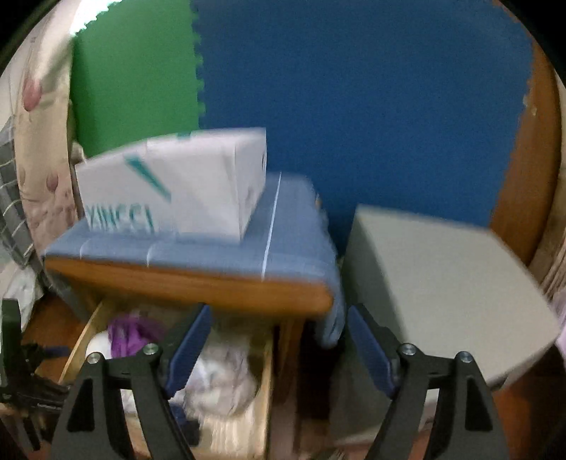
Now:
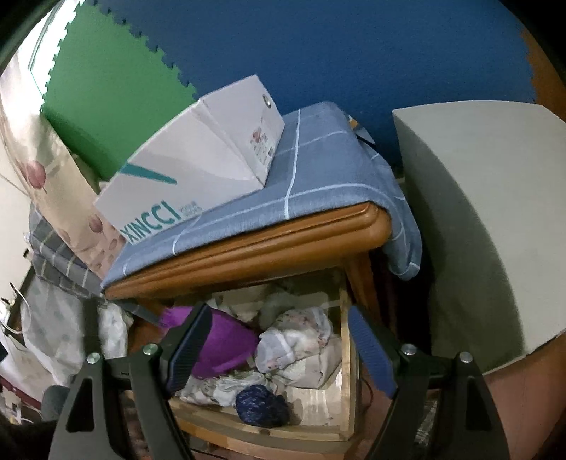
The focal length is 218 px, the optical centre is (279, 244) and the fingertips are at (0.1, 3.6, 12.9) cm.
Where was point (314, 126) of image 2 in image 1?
[291, 197]
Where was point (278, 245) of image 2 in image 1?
[245, 290]
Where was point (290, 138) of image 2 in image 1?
[269, 199]
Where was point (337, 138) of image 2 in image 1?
[309, 217]
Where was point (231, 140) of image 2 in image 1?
[237, 188]
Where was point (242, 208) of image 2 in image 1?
[222, 248]
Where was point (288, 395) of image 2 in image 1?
[201, 420]
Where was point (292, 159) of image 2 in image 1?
[269, 220]
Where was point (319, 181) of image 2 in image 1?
[290, 249]
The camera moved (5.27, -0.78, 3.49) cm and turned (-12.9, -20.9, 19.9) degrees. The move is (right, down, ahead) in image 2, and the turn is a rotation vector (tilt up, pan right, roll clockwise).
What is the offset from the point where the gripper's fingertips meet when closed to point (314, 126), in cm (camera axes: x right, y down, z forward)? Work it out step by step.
In image 1: (291, 197)
Lens distortion: too large to triangulate
Depth by eye ≈ 28.5 cm
Right of the camera ≈ 5.3 cm
Down from the camera ≈ -17.3 cm
From the fingertips = (right, down, depth) - fingertips = (5.3, -17.3, 28.5) - (0.1, 3.6, 12.9) = (5.2, -20.9, 15.6) cm
Is that point where the fingertips would close? no
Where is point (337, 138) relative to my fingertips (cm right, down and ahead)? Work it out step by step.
In image 1: (309, 217)
Lens distortion: too large to triangulate
Depth by eye ≈ 22.5 cm
Right of the camera ≈ 6.8 cm
Down from the camera ≈ -12.2 cm
From the fingertips = (right, down, depth) - fingertips = (6.8, -12.2, 22.5) - (0.1, 3.6, 12.9) = (6.7, -15.8, 9.6) cm
Is that point where the fingertips would close? no
